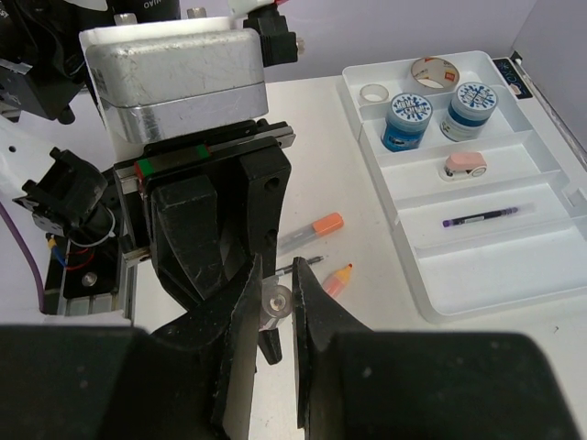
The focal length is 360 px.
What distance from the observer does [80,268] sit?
47.9 centimetres

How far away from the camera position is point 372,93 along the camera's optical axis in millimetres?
600

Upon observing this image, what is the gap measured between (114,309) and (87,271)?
0.07 meters

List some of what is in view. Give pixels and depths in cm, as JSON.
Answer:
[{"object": "dark pen", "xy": [481, 217], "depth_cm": 49.6}, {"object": "orange marker", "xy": [312, 229], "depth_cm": 49.7}, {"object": "pink eraser", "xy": [464, 166], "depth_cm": 51.7}]

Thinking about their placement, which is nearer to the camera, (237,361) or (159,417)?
(159,417)

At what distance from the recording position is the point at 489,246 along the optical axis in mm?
483

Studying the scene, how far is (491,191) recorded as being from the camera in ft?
1.69

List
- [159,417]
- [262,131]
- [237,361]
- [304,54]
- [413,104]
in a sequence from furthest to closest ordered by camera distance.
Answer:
1. [304,54]
2. [413,104]
3. [262,131]
4. [237,361]
5. [159,417]

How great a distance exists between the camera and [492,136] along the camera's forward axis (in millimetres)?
541

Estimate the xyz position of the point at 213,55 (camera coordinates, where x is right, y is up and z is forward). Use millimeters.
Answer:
(-18, 38, 81)

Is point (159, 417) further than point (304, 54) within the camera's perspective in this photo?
No

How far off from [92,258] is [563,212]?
65.4cm

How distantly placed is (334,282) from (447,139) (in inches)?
11.88

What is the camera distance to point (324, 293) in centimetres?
10.3

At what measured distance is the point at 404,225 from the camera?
1.538 feet

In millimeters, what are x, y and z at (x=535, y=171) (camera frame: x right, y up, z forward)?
(358, 79, 527)

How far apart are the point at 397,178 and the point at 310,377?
51.3cm

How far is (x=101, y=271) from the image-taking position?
47.7cm
